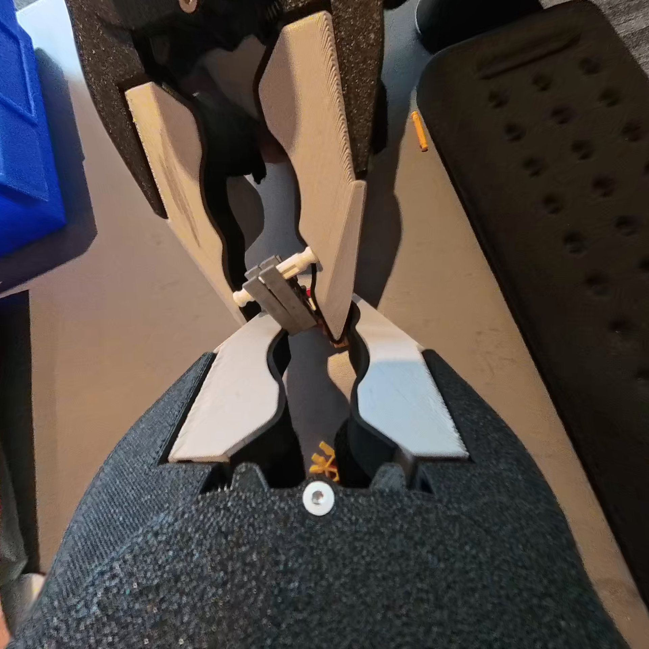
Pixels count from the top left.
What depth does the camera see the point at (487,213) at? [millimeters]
around 143 millimeters
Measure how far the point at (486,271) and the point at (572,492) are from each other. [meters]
around 0.116 meters
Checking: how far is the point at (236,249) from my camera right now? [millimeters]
around 114 millimeters
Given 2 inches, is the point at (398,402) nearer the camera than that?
no
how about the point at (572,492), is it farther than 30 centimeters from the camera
no
